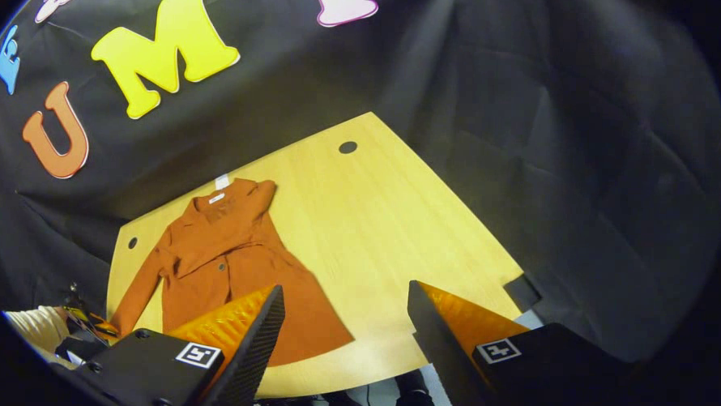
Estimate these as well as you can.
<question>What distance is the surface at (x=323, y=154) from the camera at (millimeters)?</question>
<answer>753 mm</answer>
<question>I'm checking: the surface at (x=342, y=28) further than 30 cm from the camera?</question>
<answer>yes</answer>
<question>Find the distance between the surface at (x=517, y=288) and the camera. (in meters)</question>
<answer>0.376 m</answer>
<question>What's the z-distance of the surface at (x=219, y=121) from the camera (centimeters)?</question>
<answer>61.9 cm</answer>
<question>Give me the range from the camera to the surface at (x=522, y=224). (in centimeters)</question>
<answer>86.7 cm</answer>
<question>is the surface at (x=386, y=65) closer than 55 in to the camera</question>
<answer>yes</answer>
